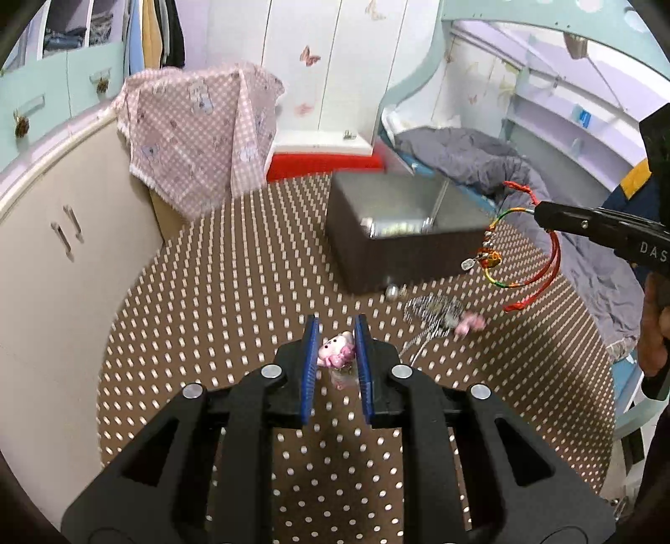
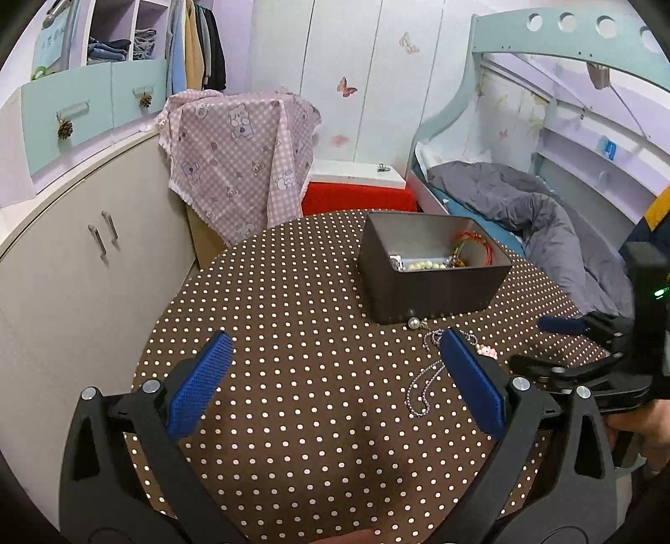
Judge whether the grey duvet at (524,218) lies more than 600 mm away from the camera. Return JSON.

{"value": true}

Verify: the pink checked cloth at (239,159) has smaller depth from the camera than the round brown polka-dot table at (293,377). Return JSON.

{"value": false}

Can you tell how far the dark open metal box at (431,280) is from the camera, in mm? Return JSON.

{"value_mm": 204}

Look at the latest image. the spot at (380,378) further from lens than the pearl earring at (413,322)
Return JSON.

{"value": false}

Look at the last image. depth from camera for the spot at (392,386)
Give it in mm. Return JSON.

{"value_mm": 183}

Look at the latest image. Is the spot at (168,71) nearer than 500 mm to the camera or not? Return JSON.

{"value": false}

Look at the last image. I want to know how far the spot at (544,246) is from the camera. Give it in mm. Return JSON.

{"value_mm": 738}

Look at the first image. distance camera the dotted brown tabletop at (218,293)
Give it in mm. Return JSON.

{"value_mm": 197}

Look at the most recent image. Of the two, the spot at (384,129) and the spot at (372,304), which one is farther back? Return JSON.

{"value": "spot at (384,129)"}

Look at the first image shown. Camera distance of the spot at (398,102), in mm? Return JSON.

{"value_mm": 1422}

